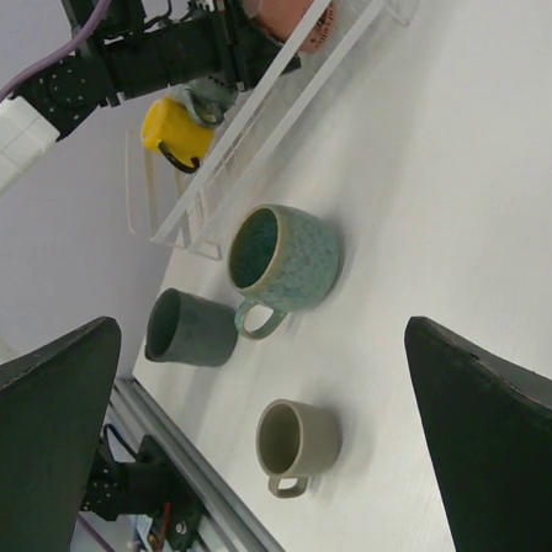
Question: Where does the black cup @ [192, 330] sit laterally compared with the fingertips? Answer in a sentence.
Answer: The horizontal offset in the image from the tool tip to the black cup @ [192, 330] is 3.6 inches to the left.

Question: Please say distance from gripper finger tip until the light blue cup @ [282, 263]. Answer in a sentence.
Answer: The Euclidean distance from the gripper fingertips to the light blue cup @ [282, 263] is 11.9 inches.

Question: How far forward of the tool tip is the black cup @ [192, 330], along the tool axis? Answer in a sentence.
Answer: Measured along the approach axis, the fingertips are short of the black cup @ [192, 330] by 8.9 inches.

